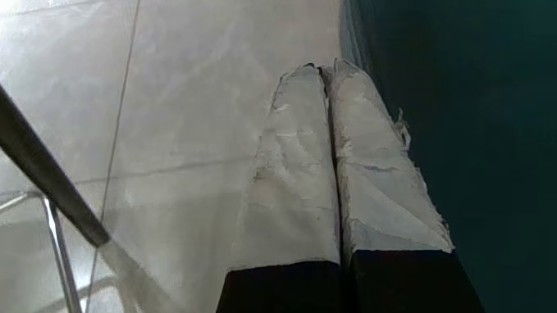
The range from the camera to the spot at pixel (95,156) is 105.2 cm.
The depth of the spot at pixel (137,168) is 102.0 cm.
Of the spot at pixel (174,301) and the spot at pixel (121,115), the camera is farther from the spot at pixel (121,115).
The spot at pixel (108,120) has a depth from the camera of 111.0 cm.
